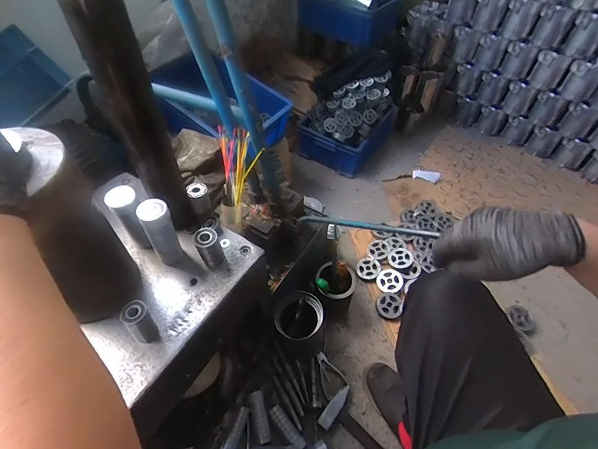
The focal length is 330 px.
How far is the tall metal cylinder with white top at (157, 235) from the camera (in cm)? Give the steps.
Opposite edges: (146, 199), (177, 262)
Actual size ≈ 11.2 cm
Size in the image = √((177 - 146)² + (262 - 199)²) = 70 px
Distance from the camera = focal length × actual size / size in the image = 330 × 11.2 / 70 = 52.8 cm
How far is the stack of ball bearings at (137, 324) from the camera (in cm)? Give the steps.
Opposite edges: (129, 302), (151, 342)
Actual size ≈ 6.7 cm
Size in the image = √((151 - 129)² + (342 - 302)²) = 46 px
Distance from the camera = focal length × actual size / size in the image = 330 × 6.7 / 46 = 48.1 cm
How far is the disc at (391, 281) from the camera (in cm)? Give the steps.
Opposite edges: (375, 281), (403, 281)
Actual size ≈ 8.9 cm
Size in the image = 403 - 375 = 28 px
Distance from the camera = focal length × actual size / size in the image = 330 × 8.9 / 28 = 104.9 cm
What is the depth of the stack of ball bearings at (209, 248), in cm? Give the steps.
Opposite edges: (202, 228), (216, 267)
Actual size ≈ 7.2 cm
Size in the image = √((216 - 202)² + (267 - 228)²) = 41 px
Distance from the camera = focal length × actual size / size in the image = 330 × 7.2 / 41 = 58.0 cm
